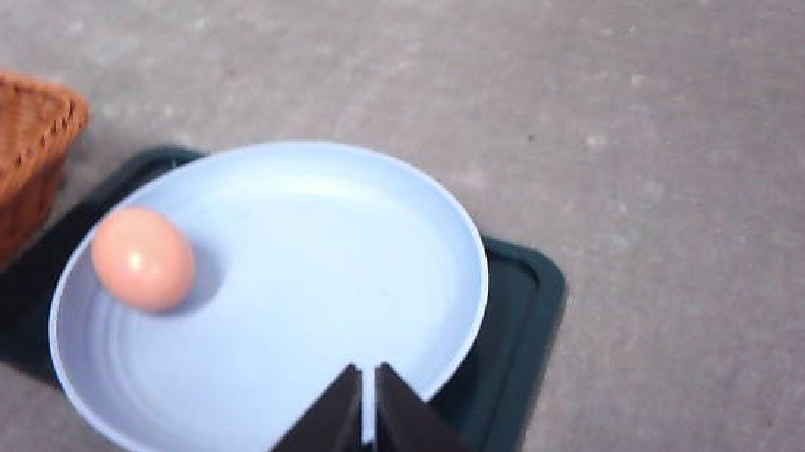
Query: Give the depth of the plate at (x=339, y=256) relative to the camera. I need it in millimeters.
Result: 345 millimeters
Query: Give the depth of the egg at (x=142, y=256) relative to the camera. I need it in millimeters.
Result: 299 millimeters
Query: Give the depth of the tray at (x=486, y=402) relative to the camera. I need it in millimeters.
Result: 287 millimeters
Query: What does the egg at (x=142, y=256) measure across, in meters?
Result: 0.049 meters
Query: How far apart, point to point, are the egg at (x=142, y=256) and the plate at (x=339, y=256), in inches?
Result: 3.9 inches
